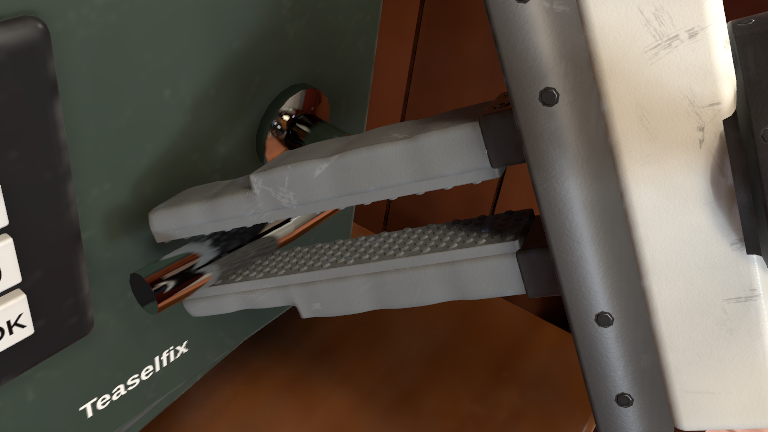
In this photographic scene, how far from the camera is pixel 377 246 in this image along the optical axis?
0.751 ft

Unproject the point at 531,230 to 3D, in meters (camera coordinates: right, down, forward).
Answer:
(0.042, 0.004, 0.209)

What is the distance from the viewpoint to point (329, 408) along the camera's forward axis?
385 millimetres

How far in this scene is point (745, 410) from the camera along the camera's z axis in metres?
0.181

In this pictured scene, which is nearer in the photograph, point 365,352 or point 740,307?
point 740,307

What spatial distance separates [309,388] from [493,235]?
219 millimetres

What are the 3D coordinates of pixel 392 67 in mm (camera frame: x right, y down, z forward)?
(6, -98, 489)

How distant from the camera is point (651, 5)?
15.4 centimetres

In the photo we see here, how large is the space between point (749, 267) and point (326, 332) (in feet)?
0.951

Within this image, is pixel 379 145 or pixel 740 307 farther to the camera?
pixel 379 145

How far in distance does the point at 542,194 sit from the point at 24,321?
16.3 centimetres

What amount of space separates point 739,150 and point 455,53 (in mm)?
316

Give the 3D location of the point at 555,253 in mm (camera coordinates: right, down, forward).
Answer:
(43, 9, 183)

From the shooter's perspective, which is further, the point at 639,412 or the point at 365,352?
the point at 365,352

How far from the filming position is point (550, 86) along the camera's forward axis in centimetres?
16.8

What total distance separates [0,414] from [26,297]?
0.202ft

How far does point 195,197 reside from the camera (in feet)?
0.779

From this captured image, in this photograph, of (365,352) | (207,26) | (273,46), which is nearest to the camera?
(207,26)

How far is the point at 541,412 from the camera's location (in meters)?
0.401

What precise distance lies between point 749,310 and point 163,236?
17.3 centimetres

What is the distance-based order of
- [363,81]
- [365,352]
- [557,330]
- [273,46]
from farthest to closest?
1. [557,330]
2. [365,352]
3. [363,81]
4. [273,46]

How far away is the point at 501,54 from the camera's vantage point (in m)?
0.169

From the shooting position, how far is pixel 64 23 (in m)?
0.208
